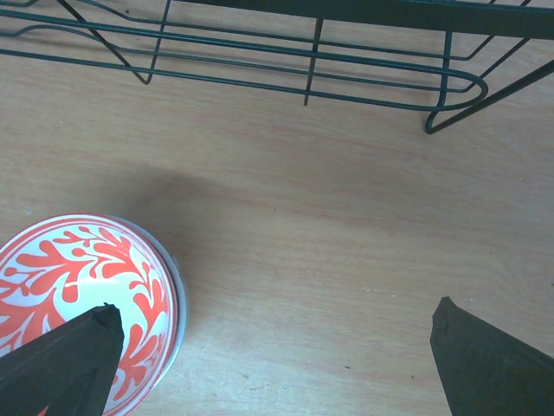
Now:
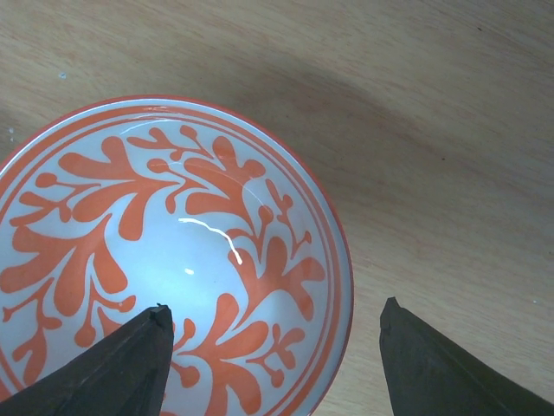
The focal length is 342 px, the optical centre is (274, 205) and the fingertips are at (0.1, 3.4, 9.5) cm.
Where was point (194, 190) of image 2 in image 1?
[104, 262]
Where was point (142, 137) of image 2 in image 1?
[61, 237]
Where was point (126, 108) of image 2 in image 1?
[47, 224]
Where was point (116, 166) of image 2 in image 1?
[52, 257]
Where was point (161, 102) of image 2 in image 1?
[61, 218]
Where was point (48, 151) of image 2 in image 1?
[9, 254]
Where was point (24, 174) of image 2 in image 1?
out of view
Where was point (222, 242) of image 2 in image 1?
[128, 291]
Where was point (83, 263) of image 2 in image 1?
[41, 321]
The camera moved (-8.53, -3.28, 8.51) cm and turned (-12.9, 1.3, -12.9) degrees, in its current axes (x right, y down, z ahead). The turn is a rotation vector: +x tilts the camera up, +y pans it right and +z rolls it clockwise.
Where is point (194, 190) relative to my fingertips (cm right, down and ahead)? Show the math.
In image 1: (104, 262)
Lens distortion: small
Without the rotation = (104, 262) rotated by (12.9, -1.3, 12.9) degrees = (94, 145)
Parallax in x = 94 − 194 = -100 px
Pixels from centre = 94 − 274 = -180 px
Depth = (focal length × move right − pixels from centre × move ahead) / parallax = (342 × (-8.53) − (-180) × 8.51) / (-100) = (-2917.26 − (-1531.8)) / (-100) = -1385.46 / (-100) = 13.9 cm
Right of the camera = (x − centre x) × depth / focal length = (194 − 274) × 13.9 / 342 = -3.3 cm
Down from the camera = (y − centre y) × depth / focal length = (190 − 205) × 13.9 / 342 = -0.6 cm
Offset = (right, down, depth) − fingertips = (-3.3, -0.6, 13.9) − (0.1, 3.4, 9.5) = (-3.4, -4.0, 4.4) cm
Between the fingers? no
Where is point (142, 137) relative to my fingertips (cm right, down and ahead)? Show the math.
In image 1: (61, 237)
Lens distortion: small
Without the rotation = (61, 237) rotated by (12.9, -1.3, 12.9) degrees = (53, 109)
Parallax in x = 53 − 142 = -89 px
Pixels from centre = 53 − 274 = -221 px
Depth = (focal length × move right − pixels from centre × move ahead) / parallax = (342 × (-8.53) − (-221) × 8.51) / (-89) = (-2917.26 − (-1880.71)) / (-89) = -1036.55 / (-89) = 11.6 cm
Right of the camera = (x − centre x) × depth / focal length = (142 − 274) × 11.6 / 342 = -4.5 cm
Down from the camera = (y − centre y) × depth / focal length = (137 − 205) × 11.6 / 342 = -2.3 cm
Offset = (right, down, depth) − fingertips = (-4.5, -2.3, 11.6) − (0.1, 3.4, 9.5) = (-4.6, -5.7, 2.1) cm
Between the fingers? no
